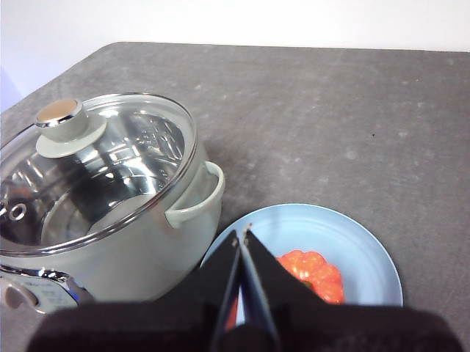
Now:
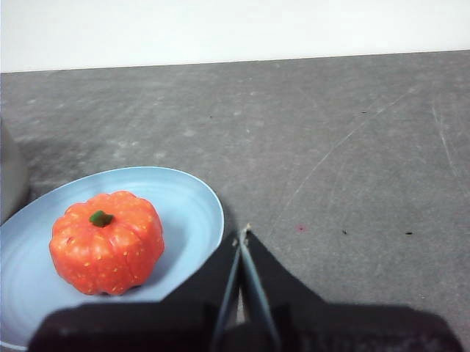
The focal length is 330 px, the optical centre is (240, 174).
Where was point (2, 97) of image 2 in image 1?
[171, 78]
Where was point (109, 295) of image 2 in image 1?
hidden
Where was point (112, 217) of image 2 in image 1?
[311, 285]
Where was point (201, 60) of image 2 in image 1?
[358, 44]
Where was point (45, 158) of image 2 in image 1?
[222, 163]
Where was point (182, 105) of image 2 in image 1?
[341, 113]
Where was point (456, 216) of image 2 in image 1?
out of view
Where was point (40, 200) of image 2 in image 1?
[233, 225]
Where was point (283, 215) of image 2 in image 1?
[457, 290]
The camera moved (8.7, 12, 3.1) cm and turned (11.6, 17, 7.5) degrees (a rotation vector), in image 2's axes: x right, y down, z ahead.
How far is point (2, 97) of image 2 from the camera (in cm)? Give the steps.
Same point in image 1: (171, 78)
Lens distortion: small
Corrected for the turn = (171, 78) rotated by (-11.6, -17, -7.5) degrees = (54, 158)
Shift in y = 158 − 97 = 61 px
Pixels from centre = 158 − 174 = -16 px
Depth = (focal length × move down − pixels from centre × move ahead) / shift = (330 × 12 − (-16) × 3.1) / 61 = (3960 − (-49.6)) / 61 = 4009.6 / 61 = 65.7 cm
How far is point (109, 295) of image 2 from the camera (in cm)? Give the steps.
Same point in image 1: hidden, so can't triangulate
Depth by eye ≈ 25.4 cm
